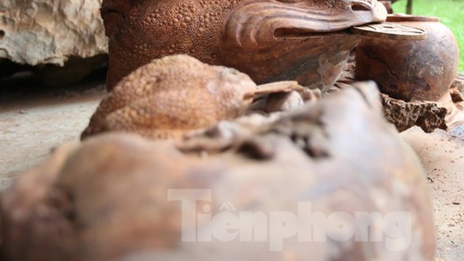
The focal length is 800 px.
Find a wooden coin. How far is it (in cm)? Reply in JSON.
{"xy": [390, 31], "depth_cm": 178.4}
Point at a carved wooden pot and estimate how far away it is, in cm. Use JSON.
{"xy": [411, 61], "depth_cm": 213.3}
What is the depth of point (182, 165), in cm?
116.1
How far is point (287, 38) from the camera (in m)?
1.79
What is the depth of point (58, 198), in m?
1.15
